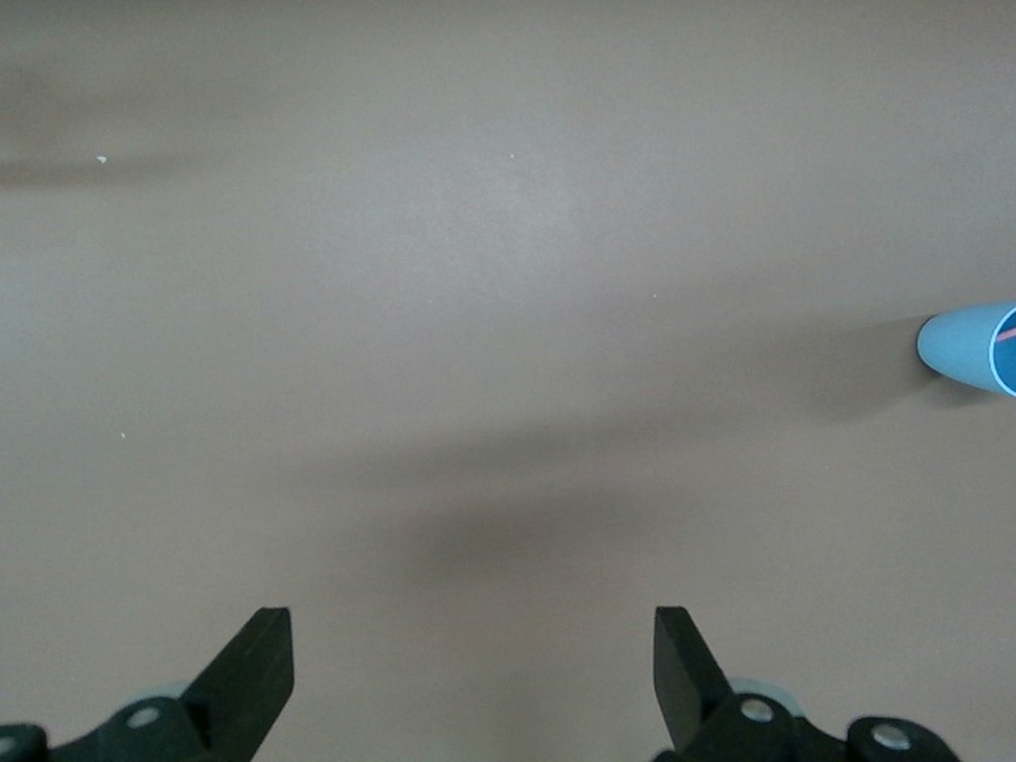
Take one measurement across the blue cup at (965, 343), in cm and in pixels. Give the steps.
Physical size ~ 6.5 cm
Endpoints: (965, 308), (965, 384)
Size in pixels = 384 - 308 = 76 px
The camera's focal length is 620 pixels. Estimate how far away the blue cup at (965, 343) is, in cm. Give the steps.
Distance = focal length * physical size / size in pixels = 620 * 6.5 / 76 = 53.0 cm
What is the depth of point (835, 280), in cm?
56.2
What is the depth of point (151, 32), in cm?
52.7
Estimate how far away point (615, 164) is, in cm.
54.6
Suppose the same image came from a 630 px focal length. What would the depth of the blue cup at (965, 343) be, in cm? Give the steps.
Distance = focal length * physical size / size in pixels = 630 * 6.5 / 76 = 53.9 cm
